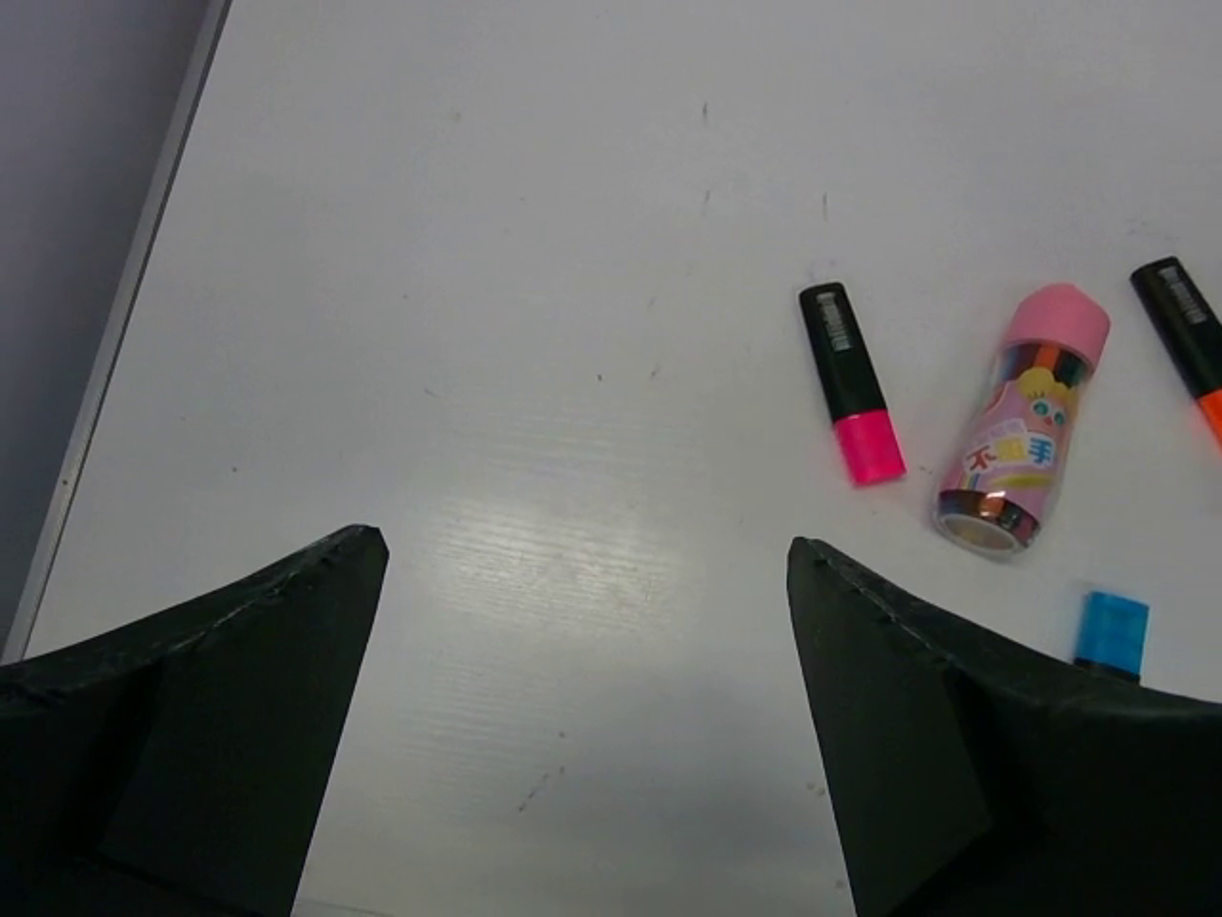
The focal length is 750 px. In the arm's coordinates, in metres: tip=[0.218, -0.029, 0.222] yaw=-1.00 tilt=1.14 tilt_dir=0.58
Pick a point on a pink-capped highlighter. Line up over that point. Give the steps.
Pink-capped highlighter: at (850, 383)
Where the gripper would land: (611, 615)
Error right in the picture: about 0.117 m
Error up in the picture: about 0.112 m
Picture right, in the arm's axes = (cos(yaw), sin(yaw)) = (cos(-1.00), sin(-1.00)) = (0.540, -0.841)
Picture up, in the arm's axes = (-sin(yaw), cos(yaw)) = (0.841, 0.540)
Move = error right * picture right + error up * picture up = 0.117 * (0.540, -0.841) + 0.112 * (0.841, 0.540) = (0.157, -0.038) m
New position = tip + move = (0.218, -0.029) + (0.157, -0.038) = (0.375, -0.067) m
Distance to move = sqrt(0.157^2 + (-0.038)^2) = 0.162 m
Lined up to begin with (within 0.02 m)? 0.162 >= 0.02, so no
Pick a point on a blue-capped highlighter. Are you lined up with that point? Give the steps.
Blue-capped highlighter: at (1112, 631)
Where the gripper would land: (611, 615)
Error right in the picture: about 0.227 m
Error up in the picture: about -0.007 m
Picture right, in the arm's axes = (cos(yaw), sin(yaw)) = (cos(-1.00), sin(-1.00)) = (0.540, -0.841)
Picture up, in the arm's axes = (-sin(yaw), cos(yaw)) = (0.841, 0.540)
Move = error right * picture right + error up * picture up = 0.227 * (0.540, -0.841) + (-0.007) * (0.841, 0.540) = (0.117, -0.195) m
New position = tip + move = (0.218, -0.029) + (0.117, -0.195) = (0.335, -0.224) m
Distance to move = sqrt(0.117^2 + (-0.195)^2) = 0.227 m
Lined up (within 0.02 m)? 0.227 >= 0.02, so no
